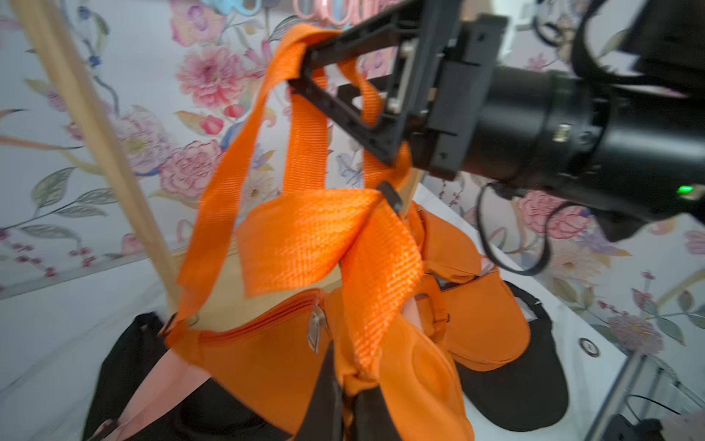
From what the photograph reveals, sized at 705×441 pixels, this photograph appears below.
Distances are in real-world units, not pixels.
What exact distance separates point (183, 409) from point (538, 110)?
46.9 cm

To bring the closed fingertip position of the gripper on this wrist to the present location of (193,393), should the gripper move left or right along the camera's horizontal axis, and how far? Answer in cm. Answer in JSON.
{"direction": "left", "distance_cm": 21.2}

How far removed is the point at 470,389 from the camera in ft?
1.464

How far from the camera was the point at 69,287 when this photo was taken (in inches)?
18.99

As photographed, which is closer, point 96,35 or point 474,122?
point 474,122

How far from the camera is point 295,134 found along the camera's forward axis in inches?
5.84

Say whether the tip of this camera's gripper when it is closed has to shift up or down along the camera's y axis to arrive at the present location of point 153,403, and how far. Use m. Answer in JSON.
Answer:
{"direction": "down", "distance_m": 0.170}

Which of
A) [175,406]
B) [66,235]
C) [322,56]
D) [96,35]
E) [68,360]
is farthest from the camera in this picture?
[66,235]

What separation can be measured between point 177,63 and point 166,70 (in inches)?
0.83

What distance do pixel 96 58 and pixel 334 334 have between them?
54.2cm

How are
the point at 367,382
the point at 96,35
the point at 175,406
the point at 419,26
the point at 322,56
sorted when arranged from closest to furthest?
the point at 367,382 < the point at 419,26 < the point at 322,56 < the point at 175,406 < the point at 96,35

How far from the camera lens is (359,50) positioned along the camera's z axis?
0.379ft

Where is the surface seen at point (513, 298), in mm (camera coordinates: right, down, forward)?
(392, 187, 588)

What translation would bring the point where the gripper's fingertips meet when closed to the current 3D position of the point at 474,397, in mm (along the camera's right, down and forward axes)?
(224, 253, 345)

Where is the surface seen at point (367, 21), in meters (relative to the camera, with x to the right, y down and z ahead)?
(0.008, -0.078, 0.106)

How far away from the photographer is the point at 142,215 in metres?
0.297

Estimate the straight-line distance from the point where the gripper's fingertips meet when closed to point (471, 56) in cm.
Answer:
12.1

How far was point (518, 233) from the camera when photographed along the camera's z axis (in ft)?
2.494

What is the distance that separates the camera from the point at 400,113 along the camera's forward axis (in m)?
0.106

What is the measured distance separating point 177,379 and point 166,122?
1.353 feet

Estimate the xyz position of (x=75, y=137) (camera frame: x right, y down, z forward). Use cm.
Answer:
(-45.7, -12.1, 41.2)

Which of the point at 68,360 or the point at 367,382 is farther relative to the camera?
the point at 68,360

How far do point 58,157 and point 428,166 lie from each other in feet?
1.994

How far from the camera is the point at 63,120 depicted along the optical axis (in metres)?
0.392

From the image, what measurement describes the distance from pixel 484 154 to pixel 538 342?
0.602 meters

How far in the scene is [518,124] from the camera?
116 mm
